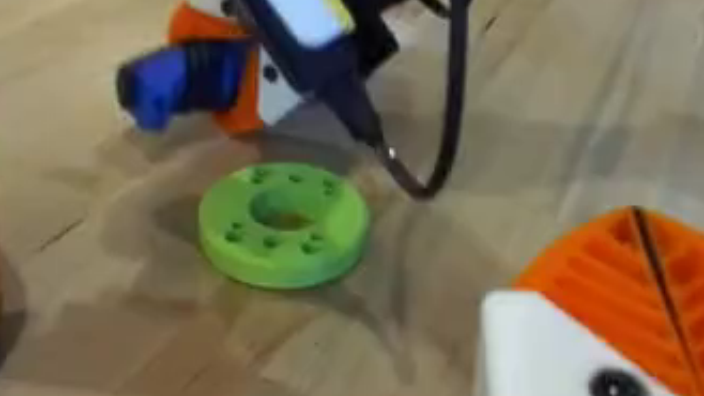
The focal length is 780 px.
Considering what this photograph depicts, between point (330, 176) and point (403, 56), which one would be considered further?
point (403, 56)

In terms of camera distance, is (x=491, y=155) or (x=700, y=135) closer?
(x=491, y=155)

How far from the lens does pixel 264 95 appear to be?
0.451 metres

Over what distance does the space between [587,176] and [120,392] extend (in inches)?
12.32

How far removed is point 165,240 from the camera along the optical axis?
16.70 inches

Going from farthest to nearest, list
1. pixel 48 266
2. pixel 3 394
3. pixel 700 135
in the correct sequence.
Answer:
pixel 700 135 > pixel 48 266 > pixel 3 394

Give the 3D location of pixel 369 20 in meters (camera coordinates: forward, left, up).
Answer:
(0.422, -0.010, 0.095)

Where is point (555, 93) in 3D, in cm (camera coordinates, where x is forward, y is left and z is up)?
(59.1, -15.8, 8.1)

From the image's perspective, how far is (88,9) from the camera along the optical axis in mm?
636

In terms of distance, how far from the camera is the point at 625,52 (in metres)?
0.659

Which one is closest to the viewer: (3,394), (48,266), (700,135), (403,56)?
(3,394)

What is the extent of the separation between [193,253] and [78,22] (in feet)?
0.923

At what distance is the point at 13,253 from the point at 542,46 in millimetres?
442

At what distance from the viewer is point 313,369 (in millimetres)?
360

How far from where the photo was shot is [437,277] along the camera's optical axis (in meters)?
0.414

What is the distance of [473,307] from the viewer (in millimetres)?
397

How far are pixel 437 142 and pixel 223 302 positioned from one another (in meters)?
0.198

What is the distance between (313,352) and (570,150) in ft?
0.827

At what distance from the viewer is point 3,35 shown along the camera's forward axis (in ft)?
1.933

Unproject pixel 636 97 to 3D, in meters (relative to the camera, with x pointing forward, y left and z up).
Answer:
(0.595, -0.225, 0.080)

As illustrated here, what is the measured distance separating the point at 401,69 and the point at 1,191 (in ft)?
0.947

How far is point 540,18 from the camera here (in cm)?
70.2

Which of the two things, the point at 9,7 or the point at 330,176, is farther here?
the point at 9,7
